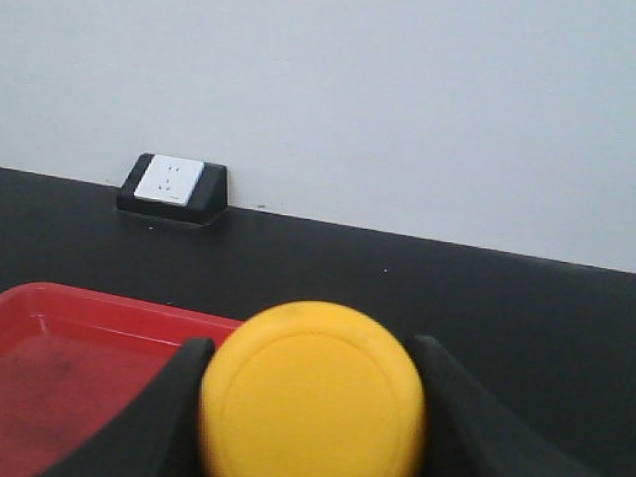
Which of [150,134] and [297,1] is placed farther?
[150,134]

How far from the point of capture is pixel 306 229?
3.009 feet

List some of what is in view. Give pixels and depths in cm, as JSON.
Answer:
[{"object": "yellow cap", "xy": [311, 422], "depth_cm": 9.0}, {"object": "socket", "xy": [175, 178], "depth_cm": 93.4}]

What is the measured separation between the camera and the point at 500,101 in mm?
812

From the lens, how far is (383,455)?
3.06 inches

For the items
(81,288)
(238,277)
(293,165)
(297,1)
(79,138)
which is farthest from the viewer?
(79,138)

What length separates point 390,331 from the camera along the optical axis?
67.9cm

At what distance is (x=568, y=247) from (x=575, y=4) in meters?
0.326

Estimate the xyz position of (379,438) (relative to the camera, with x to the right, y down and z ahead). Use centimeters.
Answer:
(0.8, 2.7, 8.2)

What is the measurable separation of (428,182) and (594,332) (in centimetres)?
30.3

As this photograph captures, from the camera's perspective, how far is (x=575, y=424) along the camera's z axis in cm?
56.3

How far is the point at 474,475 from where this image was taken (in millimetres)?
80

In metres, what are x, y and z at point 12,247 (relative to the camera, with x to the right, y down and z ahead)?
(-0.403, 0.012, 0.801)

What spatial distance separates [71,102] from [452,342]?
72.1 cm

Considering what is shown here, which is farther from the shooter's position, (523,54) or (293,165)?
(293,165)

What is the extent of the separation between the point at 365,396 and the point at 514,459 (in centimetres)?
2.3

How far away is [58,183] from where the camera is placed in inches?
40.37

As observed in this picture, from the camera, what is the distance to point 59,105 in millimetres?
1001
